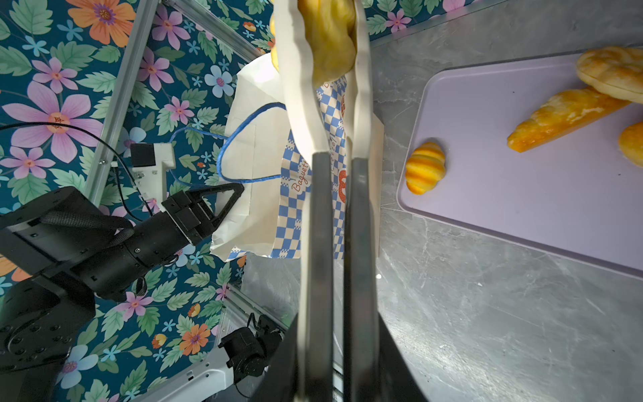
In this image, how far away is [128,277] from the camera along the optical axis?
0.903 ft

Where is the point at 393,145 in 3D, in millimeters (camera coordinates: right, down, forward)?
(125, -101, 496)

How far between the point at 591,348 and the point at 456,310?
151 mm

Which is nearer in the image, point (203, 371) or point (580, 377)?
point (580, 377)

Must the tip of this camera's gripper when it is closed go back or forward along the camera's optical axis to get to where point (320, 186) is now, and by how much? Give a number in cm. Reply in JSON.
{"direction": "back", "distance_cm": 2.1}

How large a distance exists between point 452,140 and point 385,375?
43.6cm

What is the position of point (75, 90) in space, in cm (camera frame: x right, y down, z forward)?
(-57.2, -21.3, 49.3)

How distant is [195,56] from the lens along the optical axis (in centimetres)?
66.0

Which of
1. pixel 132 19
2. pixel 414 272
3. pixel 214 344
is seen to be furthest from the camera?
pixel 214 344

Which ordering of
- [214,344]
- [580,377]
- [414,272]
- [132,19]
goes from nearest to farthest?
[580,377] < [414,272] < [132,19] < [214,344]

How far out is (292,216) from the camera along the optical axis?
0.272m

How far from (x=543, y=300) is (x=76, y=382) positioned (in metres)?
0.966

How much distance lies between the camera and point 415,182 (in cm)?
41.3

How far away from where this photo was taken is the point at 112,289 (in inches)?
10.59

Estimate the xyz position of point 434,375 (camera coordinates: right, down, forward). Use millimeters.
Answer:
(161, 280, 371)

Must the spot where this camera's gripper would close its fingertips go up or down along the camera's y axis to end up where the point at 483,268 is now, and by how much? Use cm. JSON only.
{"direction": "down", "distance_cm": 5.9}

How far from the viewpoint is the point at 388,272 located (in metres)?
0.450

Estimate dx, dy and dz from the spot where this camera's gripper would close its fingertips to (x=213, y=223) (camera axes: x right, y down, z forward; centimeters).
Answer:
(-18.2, -0.9, 23.9)

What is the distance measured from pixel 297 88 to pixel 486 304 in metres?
0.407

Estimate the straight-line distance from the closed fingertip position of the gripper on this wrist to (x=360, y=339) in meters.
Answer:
0.038

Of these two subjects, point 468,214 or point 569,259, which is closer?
point 569,259

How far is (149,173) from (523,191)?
0.534 meters

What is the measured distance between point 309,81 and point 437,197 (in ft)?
1.261

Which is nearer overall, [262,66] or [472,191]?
[262,66]

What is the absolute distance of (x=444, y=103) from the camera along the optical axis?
17.34 inches

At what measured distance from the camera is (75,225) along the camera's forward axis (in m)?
0.228

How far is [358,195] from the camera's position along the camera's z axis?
0.243 ft
